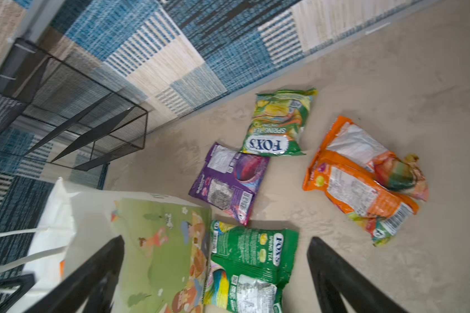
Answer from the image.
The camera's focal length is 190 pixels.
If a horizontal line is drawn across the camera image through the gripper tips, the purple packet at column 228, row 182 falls above it.
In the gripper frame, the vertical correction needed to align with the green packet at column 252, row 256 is 21 centimetres down.
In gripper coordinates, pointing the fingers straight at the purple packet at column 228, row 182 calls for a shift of 3 centimetres right and 16 centimetres down.
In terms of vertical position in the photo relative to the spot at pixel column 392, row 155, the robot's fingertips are further down.
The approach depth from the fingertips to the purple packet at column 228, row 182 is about 26 centimetres.
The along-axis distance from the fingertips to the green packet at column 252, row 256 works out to 14 centimetres.
